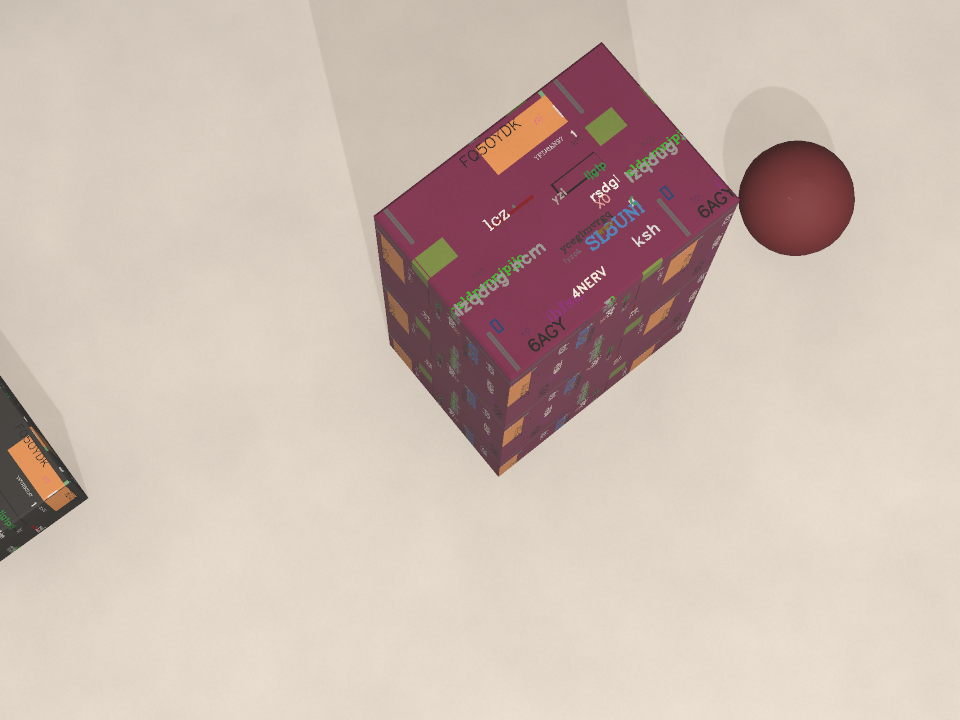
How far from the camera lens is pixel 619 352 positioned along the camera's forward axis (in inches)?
27.38

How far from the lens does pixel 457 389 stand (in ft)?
2.262

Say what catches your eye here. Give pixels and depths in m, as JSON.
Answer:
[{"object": "box", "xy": [549, 256], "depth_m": 0.599}]

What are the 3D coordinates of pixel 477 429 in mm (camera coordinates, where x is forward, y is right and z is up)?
(712, -1, -24)

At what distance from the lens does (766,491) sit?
74.8cm

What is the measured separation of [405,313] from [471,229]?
81 millimetres

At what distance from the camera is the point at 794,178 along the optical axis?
0.731 metres

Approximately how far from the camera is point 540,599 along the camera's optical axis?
2.418 feet

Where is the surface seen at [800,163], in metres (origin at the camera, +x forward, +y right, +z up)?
(0.733, 0.116, 0.071)

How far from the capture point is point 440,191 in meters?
0.603

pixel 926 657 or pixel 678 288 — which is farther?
pixel 926 657

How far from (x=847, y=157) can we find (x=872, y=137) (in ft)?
0.042

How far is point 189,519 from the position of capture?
74.2 centimetres

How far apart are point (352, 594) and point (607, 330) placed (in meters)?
0.162

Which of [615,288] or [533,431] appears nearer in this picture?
[615,288]

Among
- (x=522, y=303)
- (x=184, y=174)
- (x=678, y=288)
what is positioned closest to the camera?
(x=522, y=303)

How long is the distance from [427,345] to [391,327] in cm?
4.6

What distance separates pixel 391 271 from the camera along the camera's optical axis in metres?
0.642
